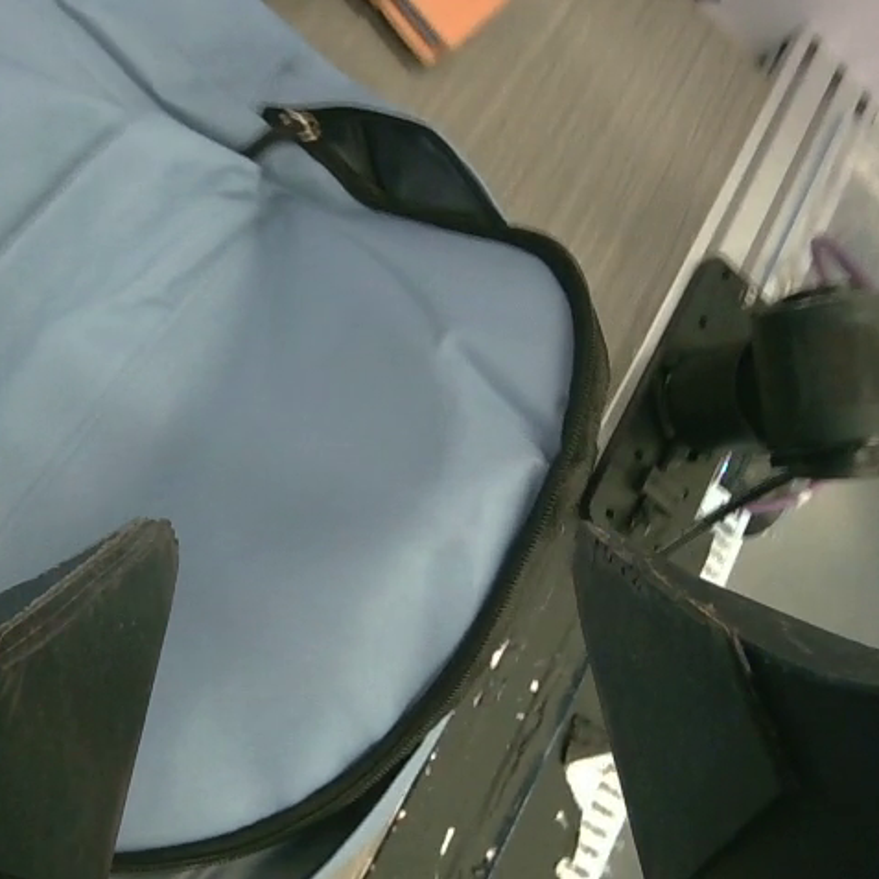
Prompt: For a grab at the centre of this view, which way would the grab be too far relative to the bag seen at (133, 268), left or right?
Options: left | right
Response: right

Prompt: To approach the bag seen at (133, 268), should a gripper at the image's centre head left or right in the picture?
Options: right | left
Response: left

